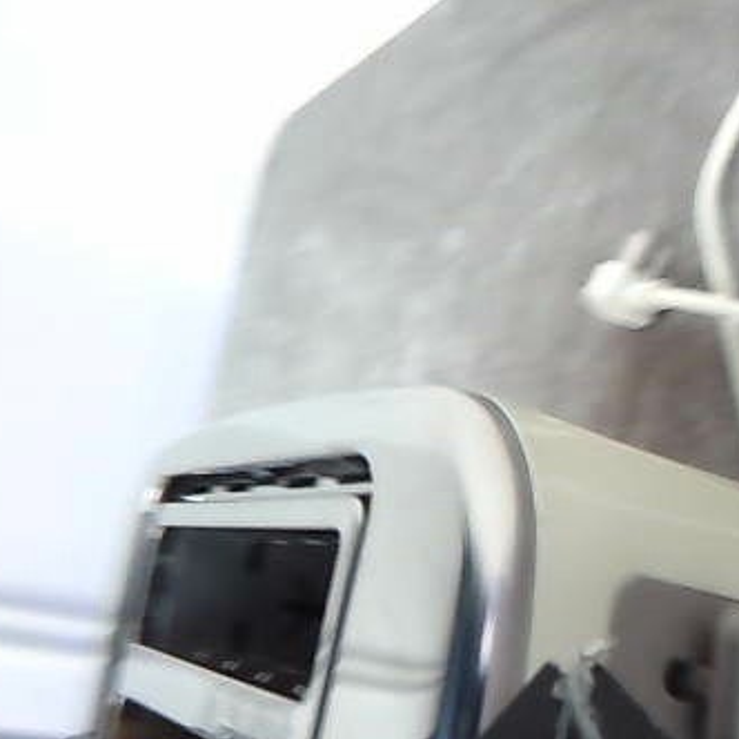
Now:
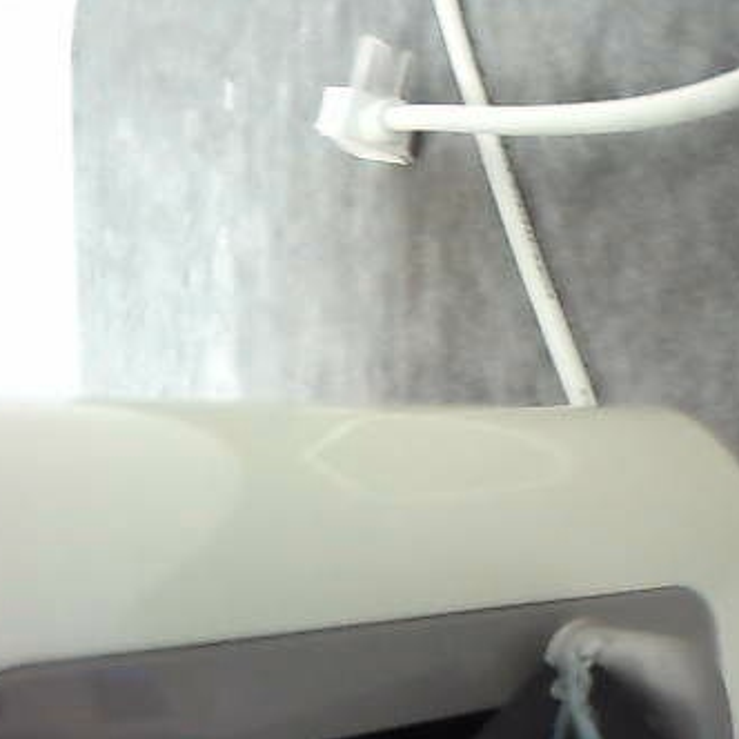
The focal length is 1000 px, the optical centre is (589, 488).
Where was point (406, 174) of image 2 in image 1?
[639, 336]
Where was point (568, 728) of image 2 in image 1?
on the gripper
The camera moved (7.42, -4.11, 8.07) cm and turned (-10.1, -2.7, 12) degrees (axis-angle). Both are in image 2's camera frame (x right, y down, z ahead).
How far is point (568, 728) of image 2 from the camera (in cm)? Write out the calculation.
Same point in image 1: it moves with the camera, so can't triangulate
Depth ≈ 11.2 cm
